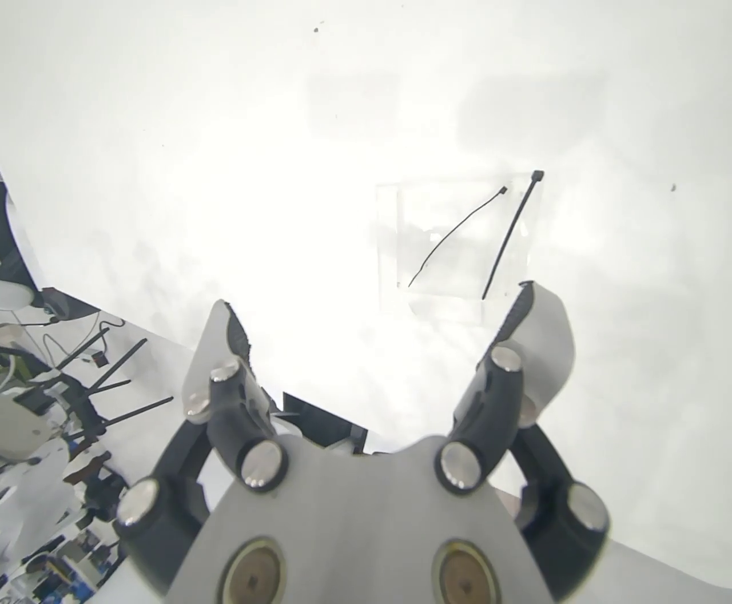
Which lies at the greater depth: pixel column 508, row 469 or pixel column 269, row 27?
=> pixel column 508, row 469
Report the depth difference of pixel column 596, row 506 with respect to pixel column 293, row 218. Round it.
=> -18 cm
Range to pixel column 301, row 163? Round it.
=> 22 cm
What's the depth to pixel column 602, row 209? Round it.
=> 16 cm
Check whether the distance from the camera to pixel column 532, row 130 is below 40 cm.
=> yes
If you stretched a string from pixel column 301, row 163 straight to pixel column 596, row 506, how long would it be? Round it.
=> 26 cm
